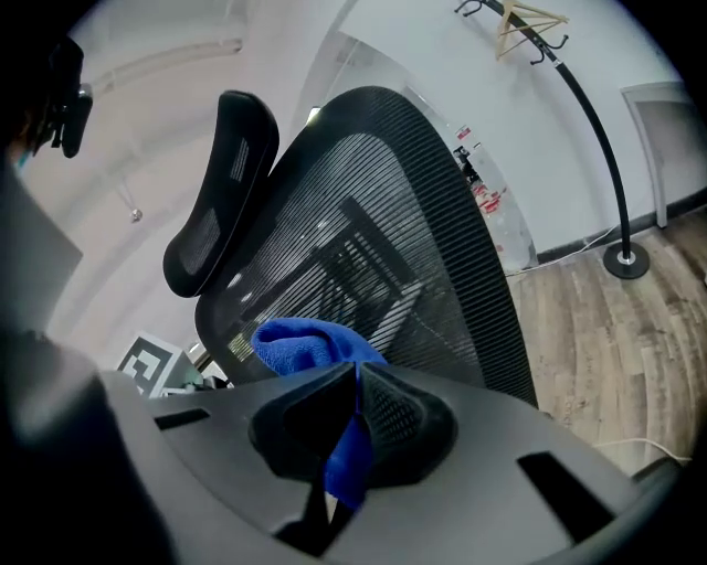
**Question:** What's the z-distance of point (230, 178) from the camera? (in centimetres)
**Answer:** 16.3 centimetres

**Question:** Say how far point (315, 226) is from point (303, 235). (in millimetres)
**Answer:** 18 millimetres

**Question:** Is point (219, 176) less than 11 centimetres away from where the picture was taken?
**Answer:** nope

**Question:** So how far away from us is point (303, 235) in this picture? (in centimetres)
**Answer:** 17.0 centimetres

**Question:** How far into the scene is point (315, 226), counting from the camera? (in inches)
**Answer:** 6.4 inches

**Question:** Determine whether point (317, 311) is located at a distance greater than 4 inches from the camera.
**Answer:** yep

